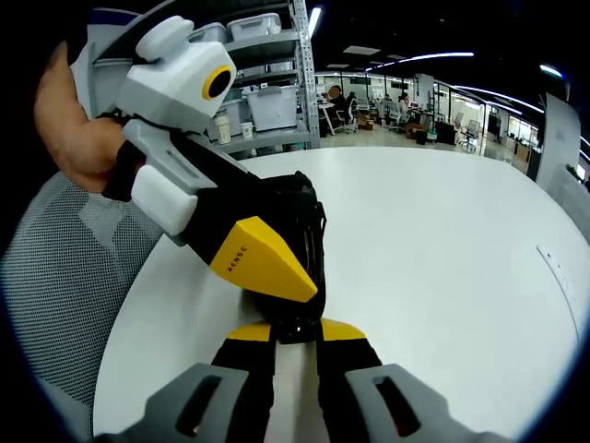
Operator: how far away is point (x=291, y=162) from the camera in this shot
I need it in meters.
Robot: 0.41 meters.
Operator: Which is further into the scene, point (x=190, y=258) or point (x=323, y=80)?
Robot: Point (x=323, y=80).
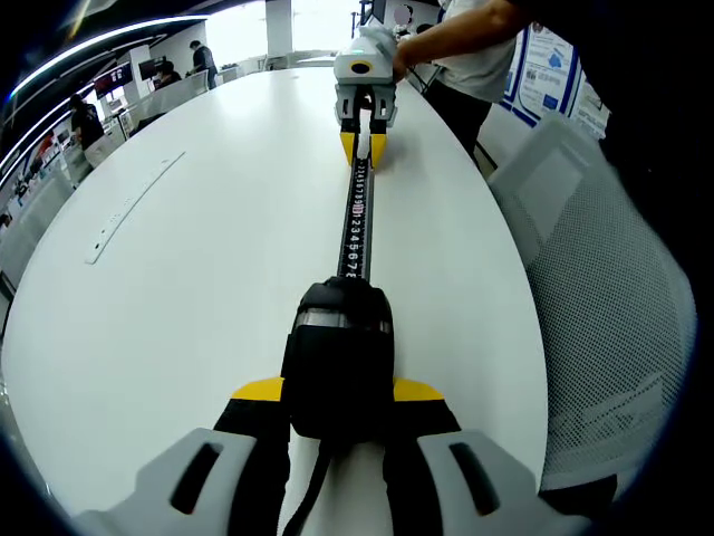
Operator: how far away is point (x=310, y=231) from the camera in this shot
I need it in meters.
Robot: 0.23 meters.
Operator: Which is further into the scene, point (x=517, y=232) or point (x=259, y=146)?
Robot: Point (x=259, y=146).
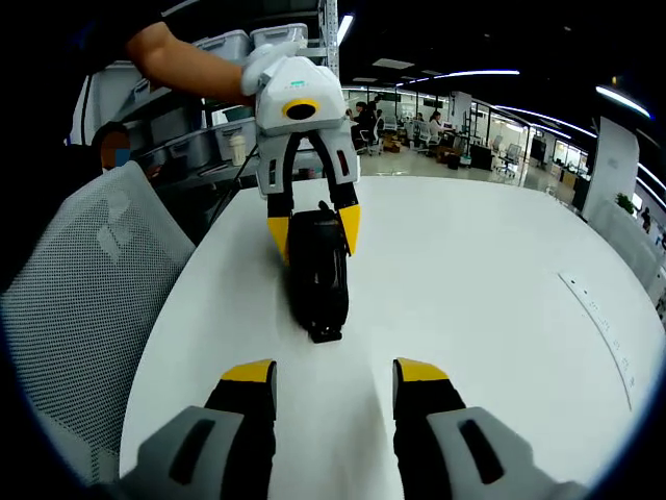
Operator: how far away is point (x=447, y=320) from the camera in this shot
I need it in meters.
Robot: 0.19 meters.
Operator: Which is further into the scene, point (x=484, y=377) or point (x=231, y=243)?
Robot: Point (x=231, y=243).
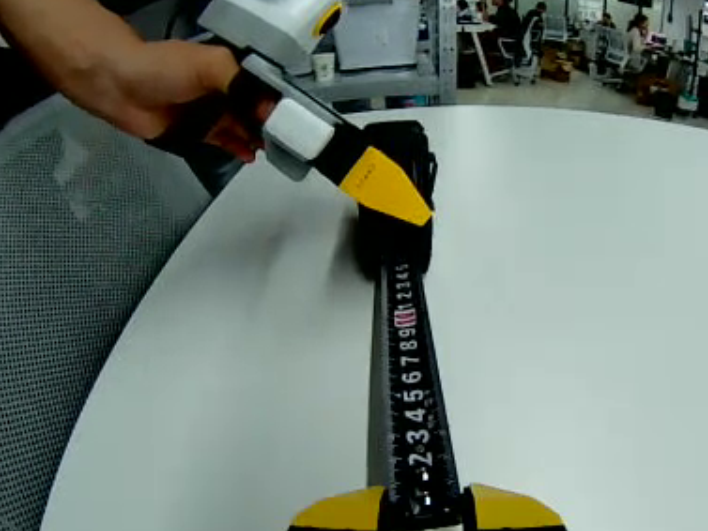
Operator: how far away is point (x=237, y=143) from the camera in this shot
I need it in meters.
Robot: 0.27 meters.
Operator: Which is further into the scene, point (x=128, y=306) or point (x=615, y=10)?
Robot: Point (x=615, y=10).
